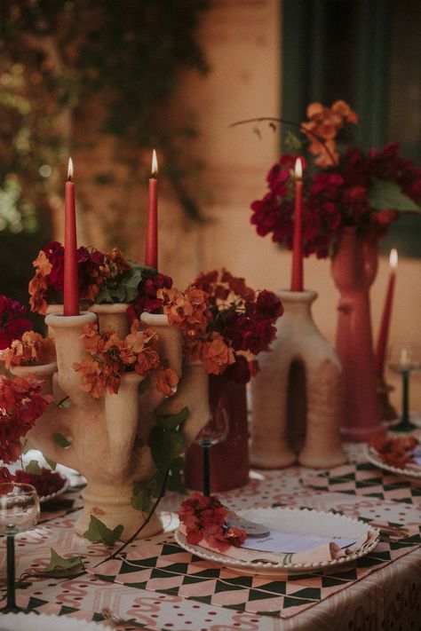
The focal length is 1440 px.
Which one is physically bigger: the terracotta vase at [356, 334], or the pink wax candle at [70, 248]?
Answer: the terracotta vase
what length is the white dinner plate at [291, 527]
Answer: 0.27 metres
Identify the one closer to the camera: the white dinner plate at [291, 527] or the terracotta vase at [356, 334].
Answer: the white dinner plate
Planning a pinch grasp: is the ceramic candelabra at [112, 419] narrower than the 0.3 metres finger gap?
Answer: yes
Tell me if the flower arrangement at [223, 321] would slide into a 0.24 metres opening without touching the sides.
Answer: yes
